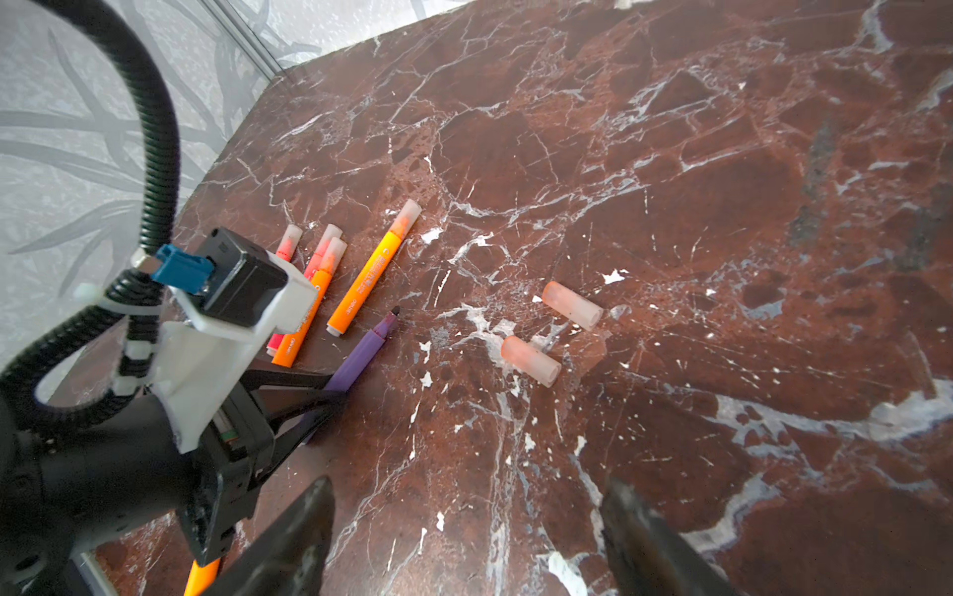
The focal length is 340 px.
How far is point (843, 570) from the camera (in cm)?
13.0
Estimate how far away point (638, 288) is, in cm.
20.8
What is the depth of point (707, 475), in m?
0.158
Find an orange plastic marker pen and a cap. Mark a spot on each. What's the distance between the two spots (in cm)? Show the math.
Orange plastic marker pen: pixel (349, 307), depth ≈ 28.8 cm
Cap: pixel (412, 209), depth ≈ 31.2 cm
Gap across the image ≈ 9.8 cm
Depth gap = 31.2 - 28.8 = 2.4 cm
Total distance = √(gap across the image² + depth gap²) = √(9.8² + 2.4²) = 10.1 cm
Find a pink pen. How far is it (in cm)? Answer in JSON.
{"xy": [332, 232], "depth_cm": 34.9}
